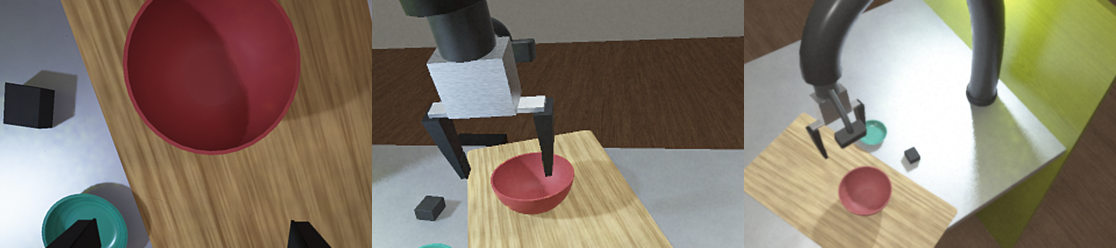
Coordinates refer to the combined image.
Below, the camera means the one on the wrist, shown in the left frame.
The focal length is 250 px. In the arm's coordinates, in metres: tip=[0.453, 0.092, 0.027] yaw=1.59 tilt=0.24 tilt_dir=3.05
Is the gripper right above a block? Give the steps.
Block: at (28, 106)
Spot straight below the gripper: (200, 177)
Offset right in the picture ~ -0.143 m
Offset up in the picture ~ 0.065 m
Picture right, in the arm's axes = (cos(yaw), sin(yaw)) = (cos(1.59), sin(1.59)) = (-0.019, 1.000)
Picture up, in the arm's axes = (-sin(yaw), cos(yaw)) = (-1.000, -0.019)
Move = offset right * picture right + offset up * picture up = -0.143 * (-0.019, 1.000) + 0.065 * (-1.000, -0.019) = (-0.062, -0.144) m
New position = tip + move = (0.453, 0.092) + (-0.062, -0.144) = (0.391, -0.052) m
Distance to move = sqrt((-0.062)**2 + (-0.144)**2) = 0.157 m
Lined up (within 0.02 m)? 0.157 >= 0.02, so no
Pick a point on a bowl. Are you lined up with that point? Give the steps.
Bowl: at (211, 62)
Spot straight below the gripper: (200, 177)
Offset right in the picture ~ 0.010 m
Offset up in the picture ~ 0.104 m
Picture right, in the arm's axes = (cos(yaw), sin(yaw)) = (cos(1.59), sin(1.59)) = (-0.019, 1.000)
Picture up, in the arm's axes = (-sin(yaw), cos(yaw)) = (-1.000, -0.019)
Move = offset right * picture right + offset up * picture up = 0.010 * (-0.019, 1.000) + 0.104 * (-1.000, -0.019) = (-0.104, 0.008) m
New position = tip + move = (0.453, 0.092) + (-0.104, 0.008) = (0.349, 0.100) m
Distance to move = sqrt((-0.104)**2 + 0.008**2) = 0.104 m
Lined up (within 0.02 m)? 0.104 >= 0.02, so no
